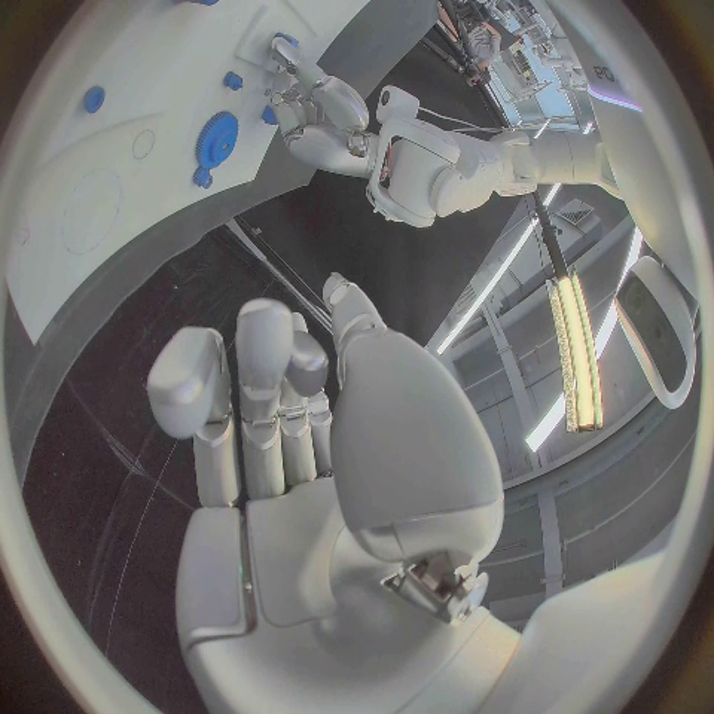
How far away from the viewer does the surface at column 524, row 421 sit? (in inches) ~61.4 inches.
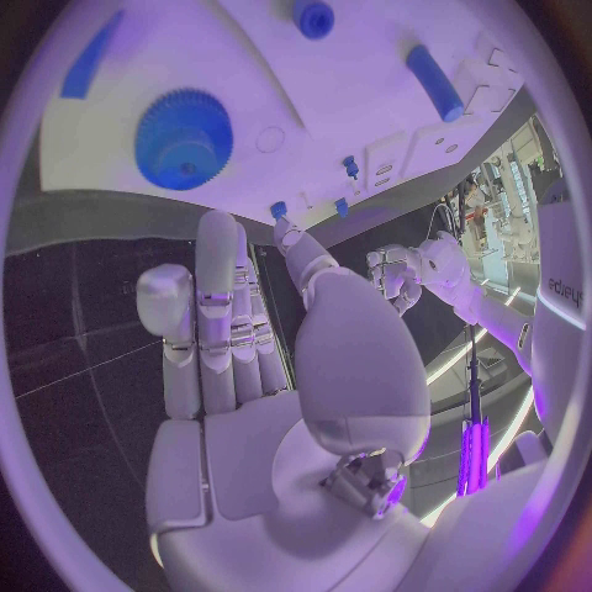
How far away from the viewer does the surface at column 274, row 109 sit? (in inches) ~3.3 inches.
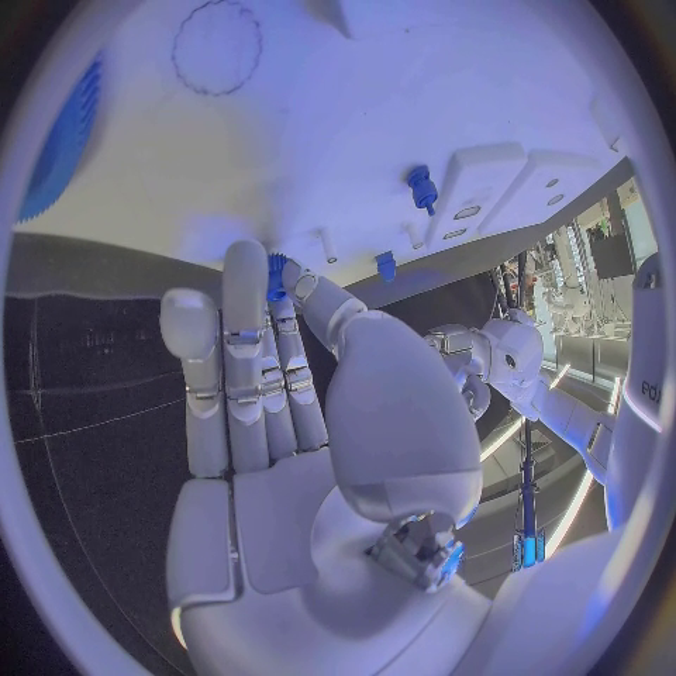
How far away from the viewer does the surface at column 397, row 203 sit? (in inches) ~4.4 inches.
